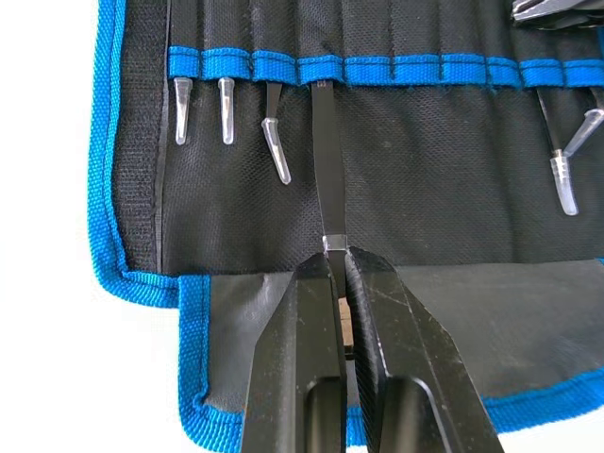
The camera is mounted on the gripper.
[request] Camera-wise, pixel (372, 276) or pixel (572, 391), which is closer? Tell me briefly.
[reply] Weighing pixel (372, 276) against pixel (572, 391) for camera distance, the nearer is pixel (372, 276).
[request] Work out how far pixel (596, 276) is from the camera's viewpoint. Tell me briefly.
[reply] The camera sees pixel (596, 276) at a depth of 0.138 m.
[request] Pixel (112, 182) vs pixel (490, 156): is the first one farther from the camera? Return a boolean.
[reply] false
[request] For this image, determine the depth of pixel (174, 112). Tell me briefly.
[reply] The camera sees pixel (174, 112) at a depth of 0.125 m.
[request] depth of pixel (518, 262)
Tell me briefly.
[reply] In camera coordinates, pixel (518, 262) has a depth of 0.137 m.
